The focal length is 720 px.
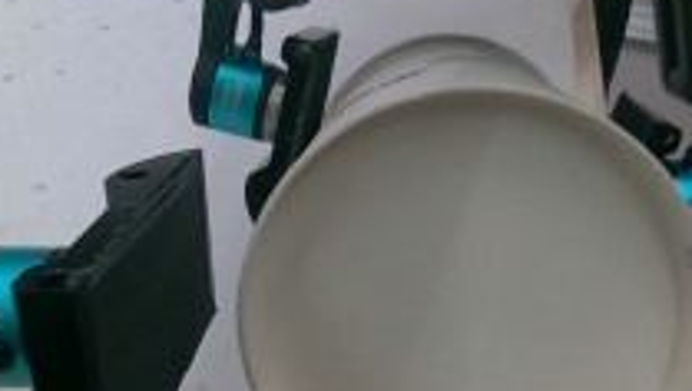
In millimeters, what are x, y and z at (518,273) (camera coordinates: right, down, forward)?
(19, 9, 79)

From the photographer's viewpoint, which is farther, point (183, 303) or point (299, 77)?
point (299, 77)

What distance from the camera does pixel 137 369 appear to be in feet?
0.280

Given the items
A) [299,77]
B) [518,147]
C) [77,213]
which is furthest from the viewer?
[77,213]

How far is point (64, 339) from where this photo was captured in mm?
75

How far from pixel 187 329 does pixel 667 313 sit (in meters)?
0.064

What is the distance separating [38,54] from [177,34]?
5.4 cm

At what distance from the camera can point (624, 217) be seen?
0.077 meters

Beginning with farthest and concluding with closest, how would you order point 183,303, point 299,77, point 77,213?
point 77,213 > point 299,77 > point 183,303

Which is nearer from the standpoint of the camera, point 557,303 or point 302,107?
point 557,303

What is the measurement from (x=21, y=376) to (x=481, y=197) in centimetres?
5.4

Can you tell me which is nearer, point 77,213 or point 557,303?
point 557,303

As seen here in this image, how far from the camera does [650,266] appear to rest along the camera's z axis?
3.07 inches

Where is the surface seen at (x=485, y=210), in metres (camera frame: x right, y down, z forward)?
(0.015, 0.002, 0.078)

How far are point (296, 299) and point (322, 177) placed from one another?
0.014 m

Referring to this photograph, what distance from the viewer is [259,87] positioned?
138 mm

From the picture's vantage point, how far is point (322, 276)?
81 millimetres

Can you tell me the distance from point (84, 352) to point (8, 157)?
0.684 feet

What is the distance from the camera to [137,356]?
0.280ft

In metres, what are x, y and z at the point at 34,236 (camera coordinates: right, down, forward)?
(-0.102, 0.014, 0.242)

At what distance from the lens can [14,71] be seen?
28.3cm

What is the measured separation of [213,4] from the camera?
13.1cm
